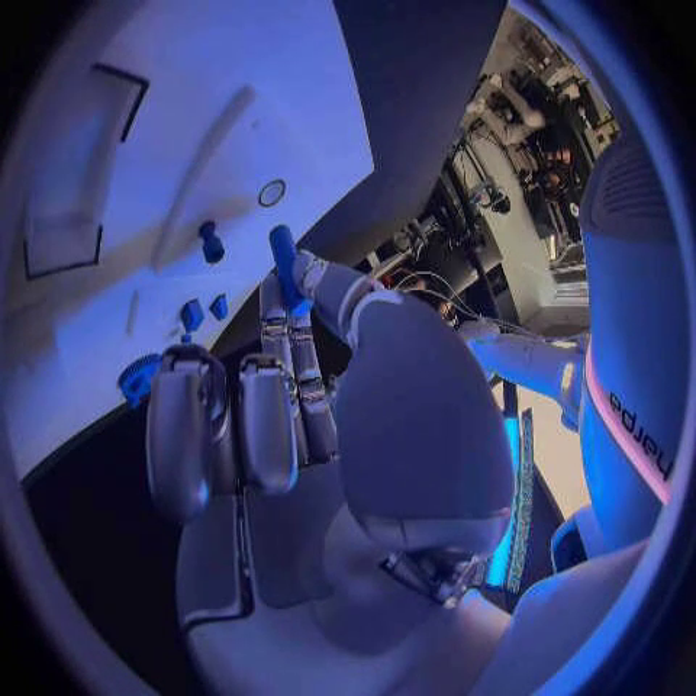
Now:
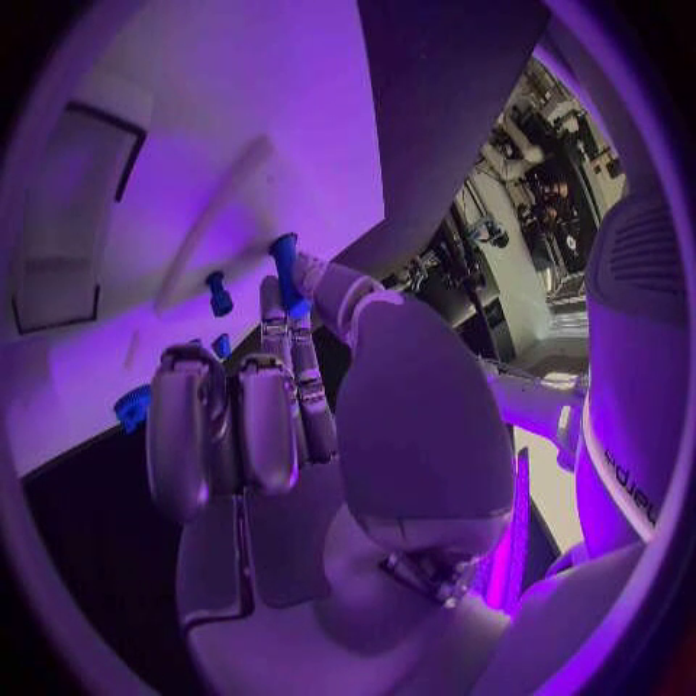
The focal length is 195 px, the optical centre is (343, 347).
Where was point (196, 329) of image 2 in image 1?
[193, 286]
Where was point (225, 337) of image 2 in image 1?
[222, 298]
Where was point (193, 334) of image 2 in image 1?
[190, 292]
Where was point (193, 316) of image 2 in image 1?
[189, 271]
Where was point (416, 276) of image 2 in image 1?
[416, 243]
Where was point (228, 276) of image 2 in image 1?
[219, 224]
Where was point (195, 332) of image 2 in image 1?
[192, 290]
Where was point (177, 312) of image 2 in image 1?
[174, 268]
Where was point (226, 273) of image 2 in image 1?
[218, 222]
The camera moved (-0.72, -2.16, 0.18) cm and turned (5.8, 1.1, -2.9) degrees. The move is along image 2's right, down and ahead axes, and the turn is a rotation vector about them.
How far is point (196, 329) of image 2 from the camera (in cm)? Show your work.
Match in image 1: (193, 286)
Lens distortion: too large to triangulate
Estimated depth: about 14.1 cm
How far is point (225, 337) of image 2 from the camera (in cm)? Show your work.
Match in image 1: (222, 298)
Lens distortion: too large to triangulate
Estimated depth: about 18.9 cm
